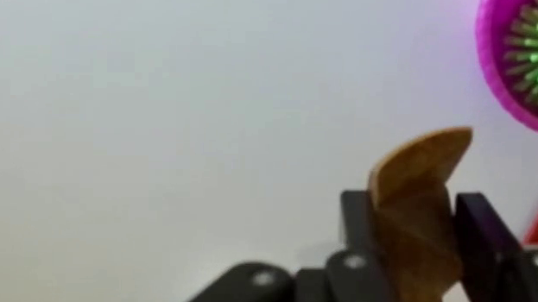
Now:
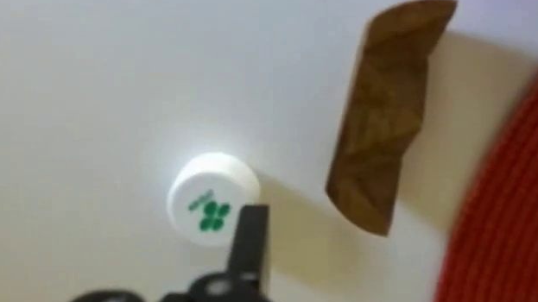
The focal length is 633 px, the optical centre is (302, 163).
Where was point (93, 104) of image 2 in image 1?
[122, 259]
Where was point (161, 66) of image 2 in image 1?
[184, 218]
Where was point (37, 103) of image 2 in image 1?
[69, 262]
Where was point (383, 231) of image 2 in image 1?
out of view
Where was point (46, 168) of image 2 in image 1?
out of view
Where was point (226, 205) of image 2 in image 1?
out of view
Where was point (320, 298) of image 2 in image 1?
out of view
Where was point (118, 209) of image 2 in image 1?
out of view
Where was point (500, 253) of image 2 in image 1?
out of view
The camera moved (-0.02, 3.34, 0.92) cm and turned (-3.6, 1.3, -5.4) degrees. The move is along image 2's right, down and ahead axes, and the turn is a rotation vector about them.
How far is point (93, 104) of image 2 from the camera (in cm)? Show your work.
Same point in image 1: (122, 259)
Lens distortion: small
Corrected for the turn = (122, 259) rotated by (3.6, -1.3, 5.4) degrees = (101, 201)
Shift in y = 201 - 104 = 97 px
Pixels from centre = 201 - 163 = 38 px
Depth = (focal length · move down - pixels from centre · move ahead) / shift = (633 · 3.34 - 38 · 0.92) / 97 = (2114.22 - 34.96) / 97 = 2079.26 / 97 = 21.4 cm
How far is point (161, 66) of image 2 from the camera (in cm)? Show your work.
Same point in image 1: (184, 218)
Lens distortion: small
Corrected for the turn = (184, 218) rotated by (3.6, -1.3, 5.4) degrees = (167, 166)
Shift in y = 166 - 66 = 100 px
Pixels from centre = 166 - 163 = 3 px
Depth = (focal length · move down - pixels from centre · move ahead) / shift = (633 · 3.34 - 3 · 0.92) / 100 = (2114.22 - 2.76) / 100 = 2111.46 / 100 = 21.1 cm
